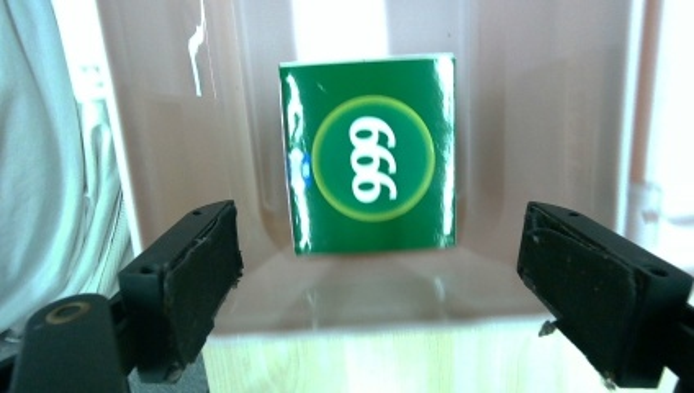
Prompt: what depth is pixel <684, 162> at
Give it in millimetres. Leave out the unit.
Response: 234

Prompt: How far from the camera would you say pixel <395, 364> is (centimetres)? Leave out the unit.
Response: 26.5

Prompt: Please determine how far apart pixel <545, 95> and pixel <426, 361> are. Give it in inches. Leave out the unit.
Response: 8.0

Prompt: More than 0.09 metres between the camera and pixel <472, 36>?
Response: yep

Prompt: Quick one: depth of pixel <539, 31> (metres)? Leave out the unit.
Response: 0.219

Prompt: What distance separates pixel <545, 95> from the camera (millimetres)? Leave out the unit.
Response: 227

